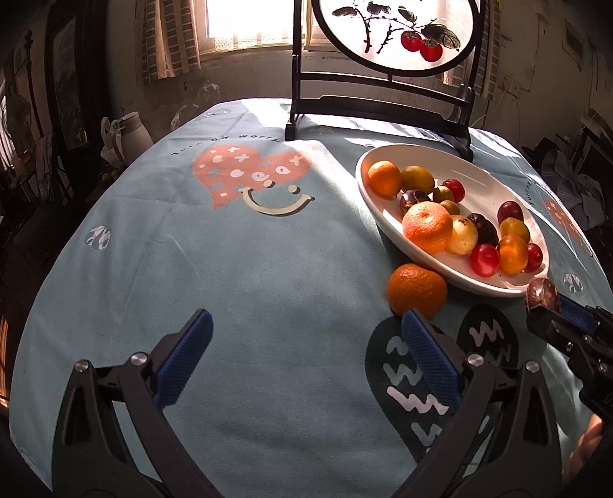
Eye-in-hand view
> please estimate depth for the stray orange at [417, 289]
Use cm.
Around 14.1 centimetres.
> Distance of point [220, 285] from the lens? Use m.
Around 0.174 metres.
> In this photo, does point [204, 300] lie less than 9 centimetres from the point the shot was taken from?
No.
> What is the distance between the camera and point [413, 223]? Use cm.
Around 17.4 centimetres.
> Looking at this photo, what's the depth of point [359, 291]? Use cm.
Around 17.6 centimetres.
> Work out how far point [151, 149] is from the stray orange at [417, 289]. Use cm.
Around 44.5 centimetres.
